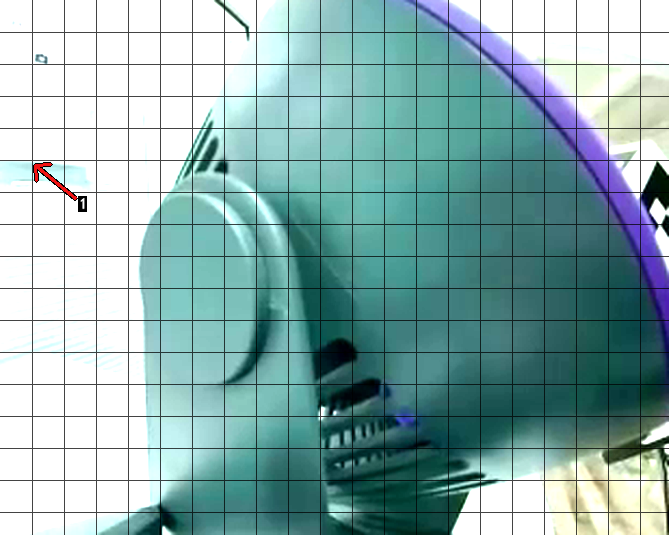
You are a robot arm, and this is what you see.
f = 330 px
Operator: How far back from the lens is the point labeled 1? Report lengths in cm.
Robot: approx. 63.4 cm
